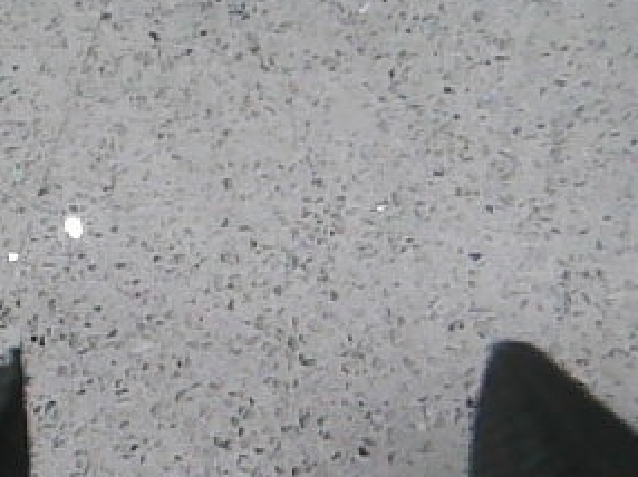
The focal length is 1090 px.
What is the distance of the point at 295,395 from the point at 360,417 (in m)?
0.02

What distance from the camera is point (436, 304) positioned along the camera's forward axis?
0.27 meters

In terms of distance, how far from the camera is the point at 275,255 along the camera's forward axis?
0.28 meters

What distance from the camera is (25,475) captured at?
110 millimetres

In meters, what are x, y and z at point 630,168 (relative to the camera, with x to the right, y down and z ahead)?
(0.078, -0.018, 0.281)

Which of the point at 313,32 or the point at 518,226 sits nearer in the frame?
the point at 518,226

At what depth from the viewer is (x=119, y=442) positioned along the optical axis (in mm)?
266

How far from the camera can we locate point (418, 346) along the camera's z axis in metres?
0.27

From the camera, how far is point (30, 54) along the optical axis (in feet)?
1.03

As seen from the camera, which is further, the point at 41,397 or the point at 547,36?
the point at 547,36

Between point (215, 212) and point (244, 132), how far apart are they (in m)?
0.03

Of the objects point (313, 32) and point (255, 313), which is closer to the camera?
point (255, 313)

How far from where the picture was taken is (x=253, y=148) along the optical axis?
0.971 feet

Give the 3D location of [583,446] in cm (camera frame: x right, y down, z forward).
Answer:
(2.1, 1.7, 9.3)

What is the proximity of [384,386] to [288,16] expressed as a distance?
11.2 cm

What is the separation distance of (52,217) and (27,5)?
2.85 inches

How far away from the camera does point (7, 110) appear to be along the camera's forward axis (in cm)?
30.7

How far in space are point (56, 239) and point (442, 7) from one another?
125mm

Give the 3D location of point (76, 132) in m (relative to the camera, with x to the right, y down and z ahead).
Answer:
(-0.068, -0.030, 0.302)

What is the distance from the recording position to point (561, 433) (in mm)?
95

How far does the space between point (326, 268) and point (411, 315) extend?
0.081 feet
